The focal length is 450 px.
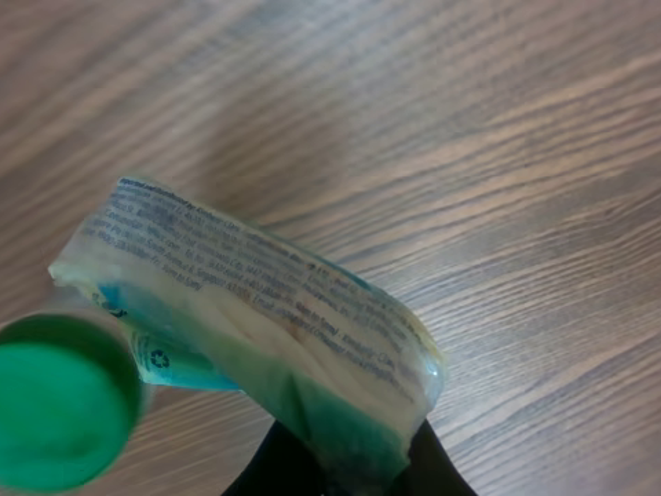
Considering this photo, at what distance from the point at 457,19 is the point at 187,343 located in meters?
0.206

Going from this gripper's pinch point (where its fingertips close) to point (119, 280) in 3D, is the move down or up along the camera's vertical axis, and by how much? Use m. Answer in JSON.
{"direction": "up", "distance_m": 0.029}

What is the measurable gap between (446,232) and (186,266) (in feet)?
0.632

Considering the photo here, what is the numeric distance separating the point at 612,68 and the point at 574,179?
59 mm

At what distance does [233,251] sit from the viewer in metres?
0.075

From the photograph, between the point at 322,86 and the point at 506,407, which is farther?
the point at 506,407

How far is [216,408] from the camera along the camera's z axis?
0.270 metres

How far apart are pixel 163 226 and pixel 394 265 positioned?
18.3 centimetres

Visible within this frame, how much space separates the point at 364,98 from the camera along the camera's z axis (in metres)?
0.222

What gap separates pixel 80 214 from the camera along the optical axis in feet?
0.759

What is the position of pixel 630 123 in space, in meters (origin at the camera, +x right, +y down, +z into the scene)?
(0.161, -0.067, 0.232)

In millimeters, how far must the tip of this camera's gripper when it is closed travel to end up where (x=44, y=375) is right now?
127

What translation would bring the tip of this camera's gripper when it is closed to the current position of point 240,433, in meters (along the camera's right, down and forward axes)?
(-0.058, 0.080, 0.181)

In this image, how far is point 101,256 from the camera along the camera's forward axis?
0.254 ft

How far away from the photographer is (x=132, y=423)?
175 mm

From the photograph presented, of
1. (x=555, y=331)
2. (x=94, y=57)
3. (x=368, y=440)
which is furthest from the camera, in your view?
(x=555, y=331)

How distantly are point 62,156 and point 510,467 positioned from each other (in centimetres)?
32.7

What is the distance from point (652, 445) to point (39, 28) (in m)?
0.437

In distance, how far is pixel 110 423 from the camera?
172 mm

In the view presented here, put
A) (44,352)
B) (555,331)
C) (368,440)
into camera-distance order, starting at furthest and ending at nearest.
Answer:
(555,331) > (44,352) > (368,440)

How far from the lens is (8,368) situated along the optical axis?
0.532 feet

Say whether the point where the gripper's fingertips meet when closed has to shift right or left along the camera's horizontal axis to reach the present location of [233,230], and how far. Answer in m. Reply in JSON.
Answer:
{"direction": "left", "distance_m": 0.020}

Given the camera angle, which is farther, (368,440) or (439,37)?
(439,37)

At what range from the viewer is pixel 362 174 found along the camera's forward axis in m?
0.233

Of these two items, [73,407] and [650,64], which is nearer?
[73,407]

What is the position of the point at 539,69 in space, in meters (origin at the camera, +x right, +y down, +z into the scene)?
(0.106, -0.091, 0.222)

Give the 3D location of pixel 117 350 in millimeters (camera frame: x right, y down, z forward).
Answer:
(-83, 40, 179)
